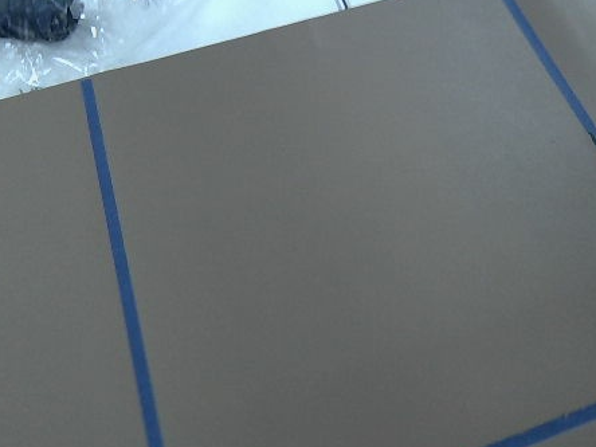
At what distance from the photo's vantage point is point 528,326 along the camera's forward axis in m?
0.45

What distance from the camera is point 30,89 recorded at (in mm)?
677

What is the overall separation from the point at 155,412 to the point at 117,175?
193 millimetres

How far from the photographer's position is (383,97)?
1.774ft

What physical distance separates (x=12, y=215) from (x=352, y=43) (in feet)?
1.06

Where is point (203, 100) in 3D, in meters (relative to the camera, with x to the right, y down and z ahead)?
(-0.082, -0.108, 0.545)

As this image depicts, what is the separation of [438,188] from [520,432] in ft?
0.63

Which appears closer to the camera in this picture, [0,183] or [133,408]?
[133,408]

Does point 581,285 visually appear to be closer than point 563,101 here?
Yes

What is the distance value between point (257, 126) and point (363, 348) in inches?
8.18

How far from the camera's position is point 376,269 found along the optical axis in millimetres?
473

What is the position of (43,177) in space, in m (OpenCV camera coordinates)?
(-0.206, -0.037, 0.518)

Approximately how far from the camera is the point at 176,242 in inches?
19.26

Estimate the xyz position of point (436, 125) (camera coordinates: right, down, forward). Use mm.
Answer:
(119, -84, 526)

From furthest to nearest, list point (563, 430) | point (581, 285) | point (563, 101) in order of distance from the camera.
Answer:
point (563, 101) → point (581, 285) → point (563, 430)

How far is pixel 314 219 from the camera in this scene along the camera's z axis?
49.2 centimetres

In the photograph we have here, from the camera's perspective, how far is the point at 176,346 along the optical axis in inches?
17.86

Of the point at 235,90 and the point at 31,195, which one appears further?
the point at 235,90

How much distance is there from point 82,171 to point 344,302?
0.24m

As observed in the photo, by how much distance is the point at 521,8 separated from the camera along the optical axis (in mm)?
578

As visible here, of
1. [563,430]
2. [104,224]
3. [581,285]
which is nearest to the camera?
[563,430]

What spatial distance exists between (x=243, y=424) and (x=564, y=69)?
0.41m

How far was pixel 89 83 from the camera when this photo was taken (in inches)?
21.92
